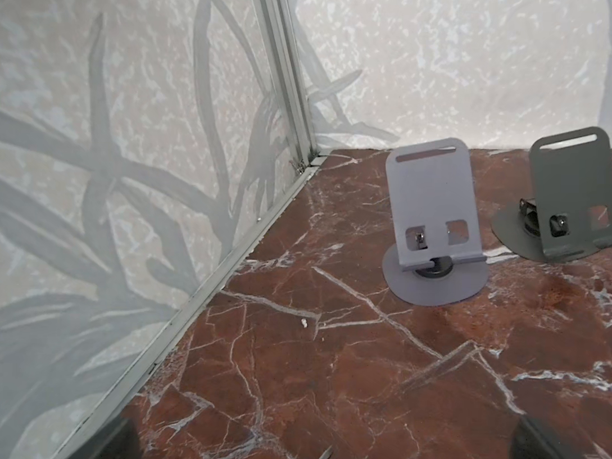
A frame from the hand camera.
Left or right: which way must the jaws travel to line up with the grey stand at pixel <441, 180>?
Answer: Right.
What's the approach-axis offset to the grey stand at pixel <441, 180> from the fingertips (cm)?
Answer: 18.7 centimetres.
